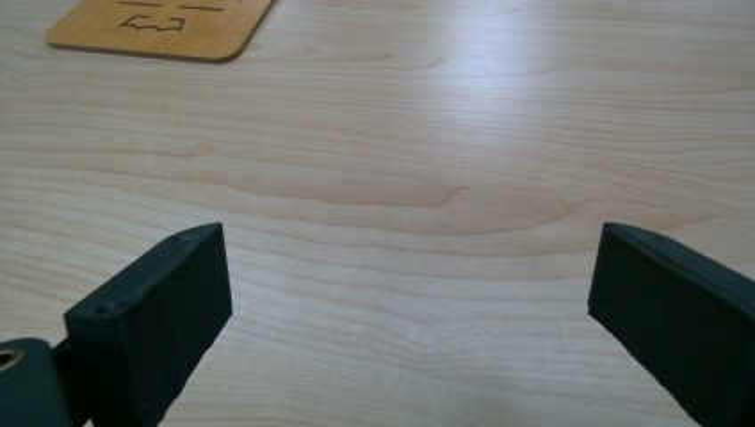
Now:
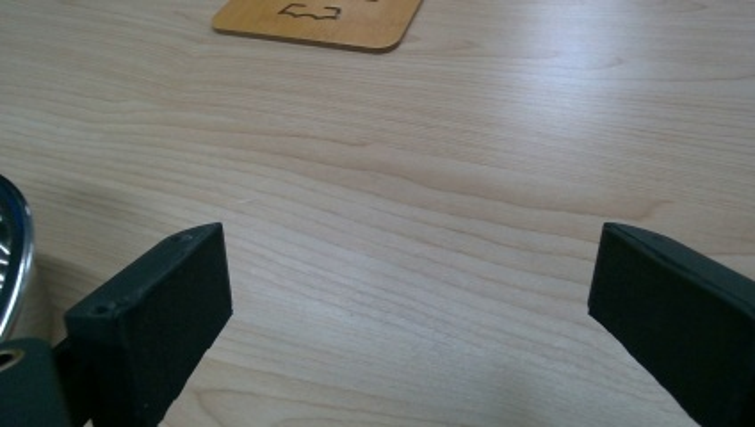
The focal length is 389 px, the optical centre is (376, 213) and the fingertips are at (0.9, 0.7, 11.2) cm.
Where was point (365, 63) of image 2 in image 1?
[205, 73]
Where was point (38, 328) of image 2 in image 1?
out of view
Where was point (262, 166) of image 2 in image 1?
[86, 185]
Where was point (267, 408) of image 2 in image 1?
out of view
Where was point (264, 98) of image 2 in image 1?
[96, 115]
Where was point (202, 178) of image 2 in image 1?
[17, 202]
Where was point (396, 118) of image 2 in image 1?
[228, 127]
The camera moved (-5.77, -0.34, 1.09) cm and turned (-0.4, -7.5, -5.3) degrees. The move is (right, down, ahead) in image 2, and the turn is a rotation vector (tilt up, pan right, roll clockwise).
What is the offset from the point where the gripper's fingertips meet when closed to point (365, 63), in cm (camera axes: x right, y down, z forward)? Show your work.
Same point in image 1: (205, 73)
Lens distortion: small
Without the rotation = (205, 73) rotated by (0.4, 7.5, 5.3) degrees = (275, 64)
Shift in x = 275 - 365 = -90 px
Pixels from centre = 275 - 376 = -101 px
Depth = (focal length * move right - pixels from centre * move ahead) / shift = (389 * (-5.77) - (-101) * 1.09) / (-90) = (-2244.53 - (-110.09)) / (-90) = -2134.44 / (-90) = 23.7 cm
Right of the camera = (x - centre x) * depth / focal length = (365 - 376) * 23.7 / 389 = -0.7 cm
Down from the camera = (y - centre y) * depth / focal length = (63 - 213) * 23.7 / 389 = -9.1 cm
From the fingertips = (right, down, depth) - fingertips = (-0.7, -9.1, 23.7) - (0.9, 0.7, 11.2) = (-1.6, -9.8, 12.5) cm
If I closed now, would that point be between the fingertips? no
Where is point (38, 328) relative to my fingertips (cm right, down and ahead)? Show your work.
Same point in image 1: out of view, so can't triangulate
Depth ~ 14.7 cm
Right of the camera = (x - centre x) * depth / focal length = (38 - 376) * 14.7 / 389 = -12.8 cm
Down from the camera = (y - centre y) * depth / focal length = (328 - 213) * 14.7 / 389 = 4.3 cm
From the fingertips = (right, down, depth) - fingertips = (-12.8, 4.3, 14.7) - (0.9, 0.7, 11.2) = (-13.7, 3.6, 3.5) cm
If I closed now, would that point be between the fingertips? no
